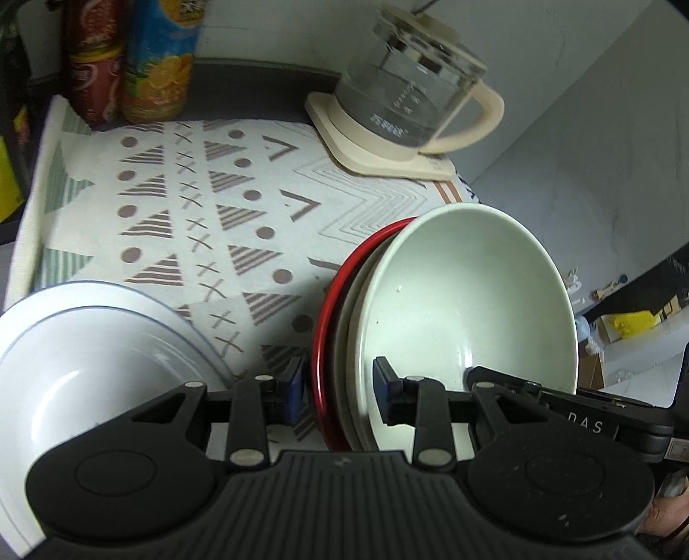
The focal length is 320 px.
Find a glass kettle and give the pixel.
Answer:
(413, 94)

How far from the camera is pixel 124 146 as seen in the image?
9.94 inches

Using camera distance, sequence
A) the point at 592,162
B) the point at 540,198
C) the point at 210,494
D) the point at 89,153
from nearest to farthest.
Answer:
the point at 210,494, the point at 89,153, the point at 592,162, the point at 540,198

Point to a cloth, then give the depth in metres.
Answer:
(181, 206), 0.257 metres

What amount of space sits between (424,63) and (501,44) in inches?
15.75

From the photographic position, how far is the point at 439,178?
1.487 feet

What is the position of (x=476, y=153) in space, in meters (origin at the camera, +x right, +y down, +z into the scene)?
(0.420, -0.415, 0.870)

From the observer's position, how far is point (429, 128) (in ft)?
1.165

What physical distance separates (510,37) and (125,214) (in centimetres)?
73.1

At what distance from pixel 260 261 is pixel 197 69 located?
0.279m

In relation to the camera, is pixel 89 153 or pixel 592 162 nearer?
pixel 89 153

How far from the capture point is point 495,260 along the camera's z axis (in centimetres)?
18.5

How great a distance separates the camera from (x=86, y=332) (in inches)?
6.39

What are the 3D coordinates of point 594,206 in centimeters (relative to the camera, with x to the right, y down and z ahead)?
(76.7, -24.5, 72.2)

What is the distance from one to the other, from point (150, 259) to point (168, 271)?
1.9 cm

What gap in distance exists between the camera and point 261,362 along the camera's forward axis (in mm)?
230

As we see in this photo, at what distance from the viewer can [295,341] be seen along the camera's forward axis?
249 millimetres

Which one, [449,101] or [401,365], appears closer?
[401,365]

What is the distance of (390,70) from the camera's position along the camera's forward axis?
0.956 ft
